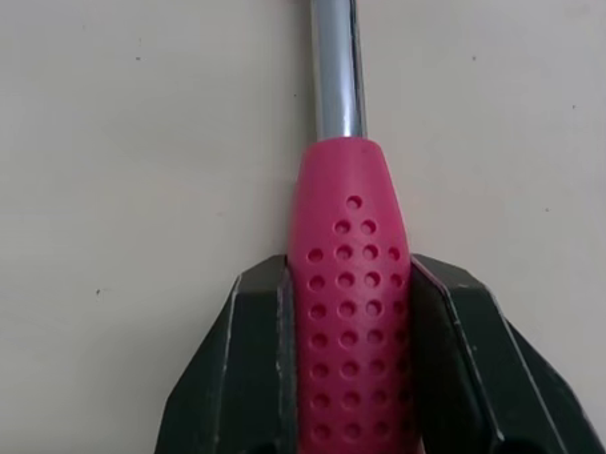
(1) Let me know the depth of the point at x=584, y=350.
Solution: 97 mm.
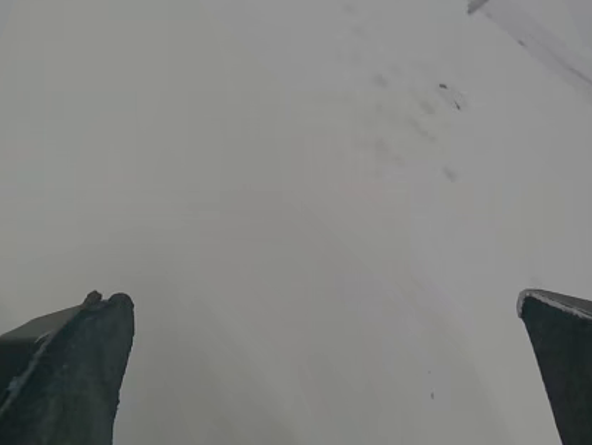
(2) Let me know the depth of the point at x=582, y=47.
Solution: 377 mm.
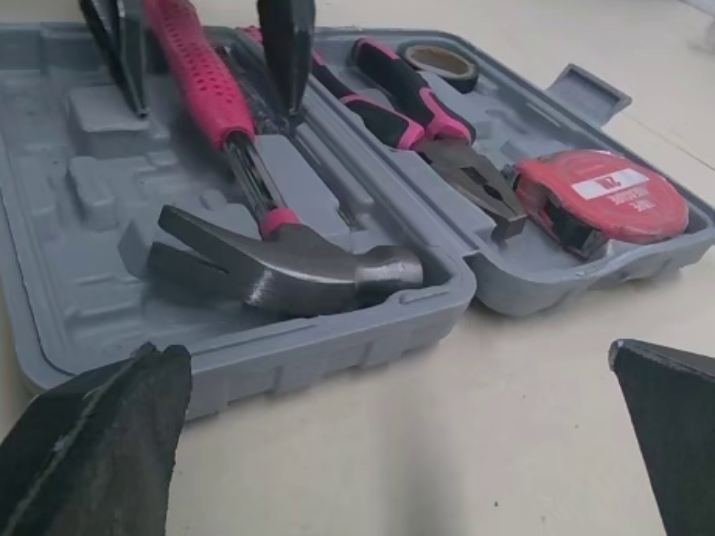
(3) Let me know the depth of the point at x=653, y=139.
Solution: 366 mm.
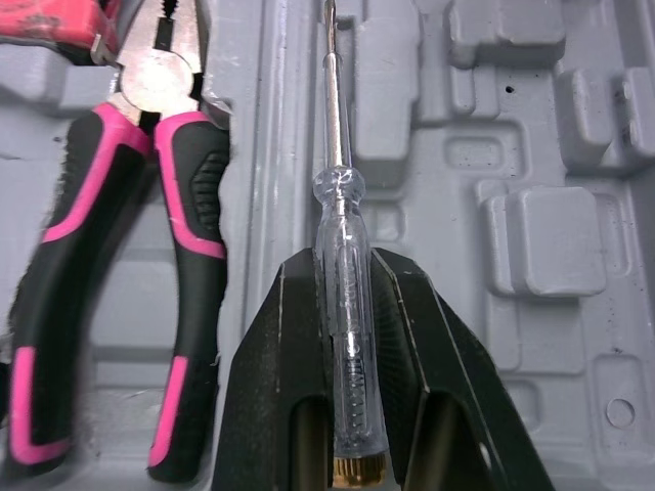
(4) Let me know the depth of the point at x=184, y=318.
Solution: 111 mm.
